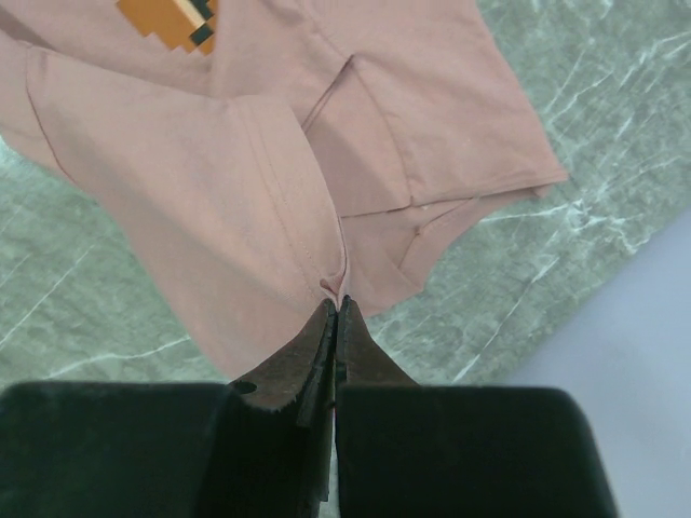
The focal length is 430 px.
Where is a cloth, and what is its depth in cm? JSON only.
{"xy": [294, 166], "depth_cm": 21.5}
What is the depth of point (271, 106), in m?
0.218
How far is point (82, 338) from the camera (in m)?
0.279
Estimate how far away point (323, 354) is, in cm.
9.6
